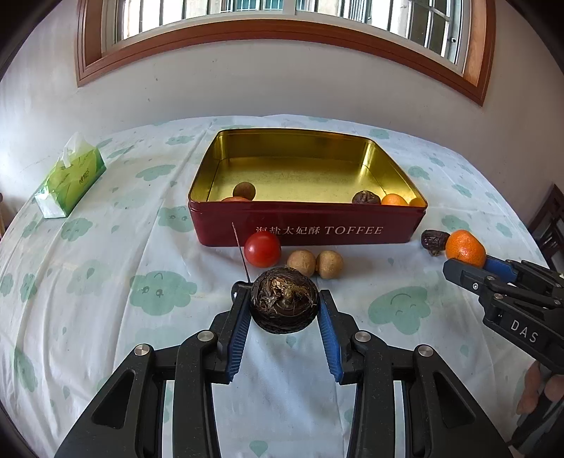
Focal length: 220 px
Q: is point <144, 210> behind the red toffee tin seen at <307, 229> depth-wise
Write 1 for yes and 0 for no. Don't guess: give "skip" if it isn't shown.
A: 1
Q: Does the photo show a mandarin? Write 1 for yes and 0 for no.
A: 1
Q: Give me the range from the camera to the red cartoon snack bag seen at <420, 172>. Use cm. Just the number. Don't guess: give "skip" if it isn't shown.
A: skip
